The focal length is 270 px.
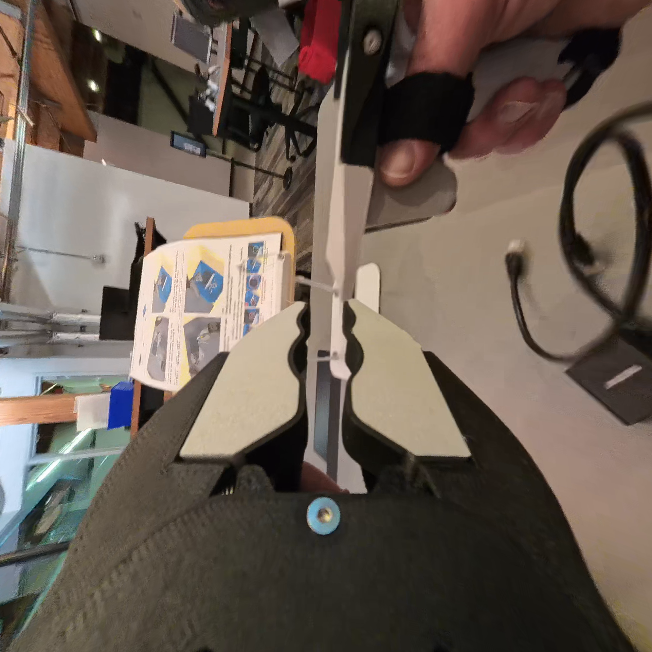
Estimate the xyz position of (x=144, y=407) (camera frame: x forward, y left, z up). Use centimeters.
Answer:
(149.6, 99.1, -44.5)

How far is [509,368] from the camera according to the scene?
11.42 inches

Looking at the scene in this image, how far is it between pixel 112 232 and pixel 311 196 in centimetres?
318.3

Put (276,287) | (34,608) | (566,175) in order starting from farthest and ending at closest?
(34,608)
(276,287)
(566,175)

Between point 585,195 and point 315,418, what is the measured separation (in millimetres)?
619

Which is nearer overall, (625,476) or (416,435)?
(416,435)

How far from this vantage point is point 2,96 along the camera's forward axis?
2.74 metres

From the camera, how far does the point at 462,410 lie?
0.07 metres

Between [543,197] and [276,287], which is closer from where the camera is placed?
[543,197]

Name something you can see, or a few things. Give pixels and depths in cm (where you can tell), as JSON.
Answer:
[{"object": "small black switch", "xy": [617, 384], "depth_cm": 20.3}, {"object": "instruction sheet", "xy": [211, 310], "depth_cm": 48.8}, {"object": "black ethernet cord", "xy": [518, 303]}]

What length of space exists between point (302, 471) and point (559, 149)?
1.178ft

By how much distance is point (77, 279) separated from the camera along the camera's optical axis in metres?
3.70

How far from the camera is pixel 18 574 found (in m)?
3.02

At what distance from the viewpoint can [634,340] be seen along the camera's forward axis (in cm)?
19.9

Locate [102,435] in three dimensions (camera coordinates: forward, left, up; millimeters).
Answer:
(3715, 3037, -1492)

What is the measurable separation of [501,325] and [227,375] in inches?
12.24

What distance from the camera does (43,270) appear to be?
3.55m

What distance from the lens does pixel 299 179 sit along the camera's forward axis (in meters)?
2.87
